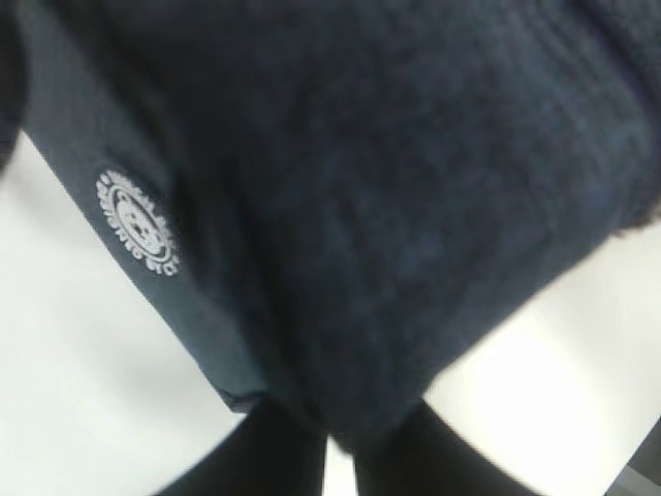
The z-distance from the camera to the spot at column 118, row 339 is 0.233 metres.
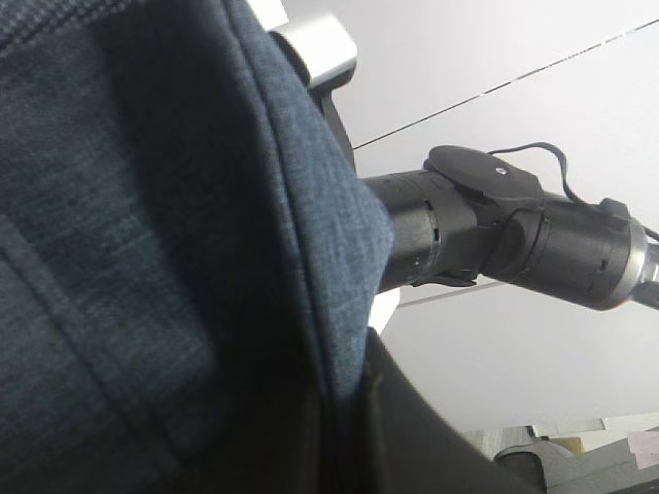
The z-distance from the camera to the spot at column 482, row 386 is 1.052 metres.
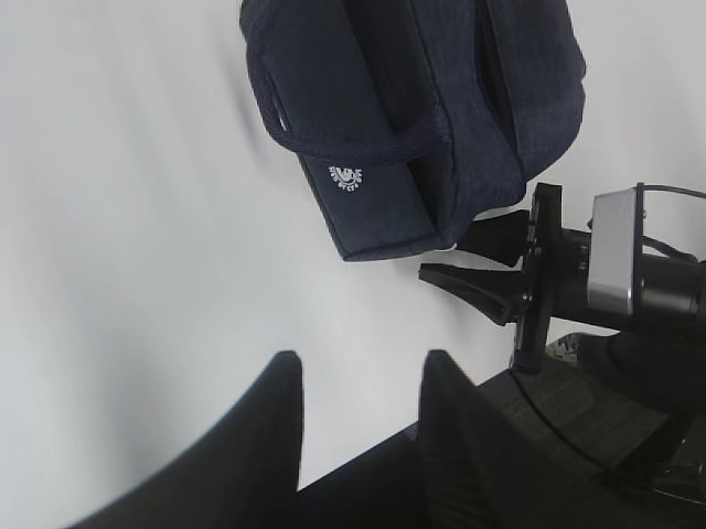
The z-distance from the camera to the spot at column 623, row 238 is 0.315 metres.
